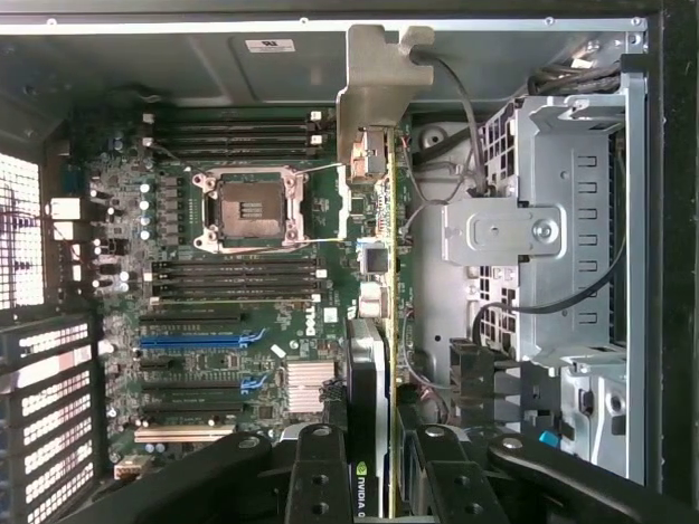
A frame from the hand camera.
In this image, the depth of the surface at (340, 76) is roughly 33.5 centimeters.
From the viewpoint of this photo, the surface at (512, 76) is 33.9 centimeters away.
Seen from the camera, of the surface at (565, 313) and the surface at (268, 155) the further one is the surface at (268, 155).
